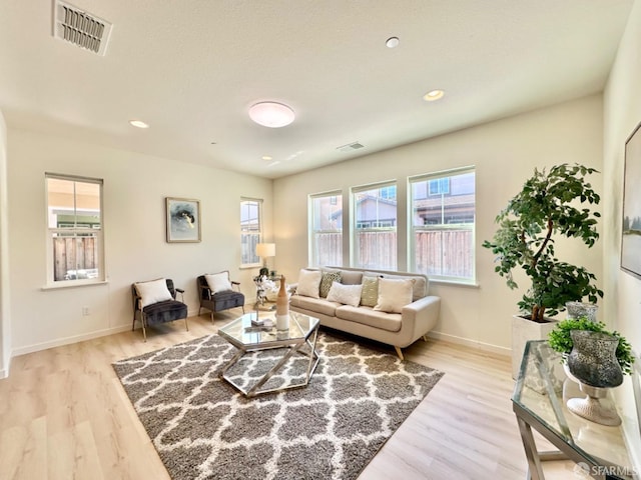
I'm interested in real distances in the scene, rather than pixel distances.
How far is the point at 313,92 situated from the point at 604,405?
108 inches

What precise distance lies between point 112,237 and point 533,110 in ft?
18.3

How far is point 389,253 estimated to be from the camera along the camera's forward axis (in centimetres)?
409

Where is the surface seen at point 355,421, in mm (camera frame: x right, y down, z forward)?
(256, 1349, 1947)

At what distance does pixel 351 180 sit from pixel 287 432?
11.9ft

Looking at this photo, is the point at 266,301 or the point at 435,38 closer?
the point at 435,38

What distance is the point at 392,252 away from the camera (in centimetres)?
405

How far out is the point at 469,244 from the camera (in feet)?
10.9

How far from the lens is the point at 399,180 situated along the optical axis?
12.7 ft

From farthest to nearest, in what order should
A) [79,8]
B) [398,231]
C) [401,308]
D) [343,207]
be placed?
[343,207], [398,231], [401,308], [79,8]

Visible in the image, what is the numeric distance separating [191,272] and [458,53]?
470cm

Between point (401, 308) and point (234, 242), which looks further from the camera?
point (234, 242)

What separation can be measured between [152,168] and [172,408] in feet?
11.8

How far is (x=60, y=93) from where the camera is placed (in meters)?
2.36

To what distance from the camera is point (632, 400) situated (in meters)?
1.11

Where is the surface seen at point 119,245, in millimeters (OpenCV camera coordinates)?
(-2986, 82, 3902)

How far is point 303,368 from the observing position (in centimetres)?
271

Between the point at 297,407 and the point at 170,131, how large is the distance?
3.36 meters

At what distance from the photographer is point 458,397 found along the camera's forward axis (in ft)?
7.34

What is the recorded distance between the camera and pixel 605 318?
7.47 feet

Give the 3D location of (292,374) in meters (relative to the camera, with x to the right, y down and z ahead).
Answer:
(-0.27, 1.33, 2.60)

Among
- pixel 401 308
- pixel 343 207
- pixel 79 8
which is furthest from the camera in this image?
pixel 343 207

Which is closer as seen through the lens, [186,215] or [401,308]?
[401,308]
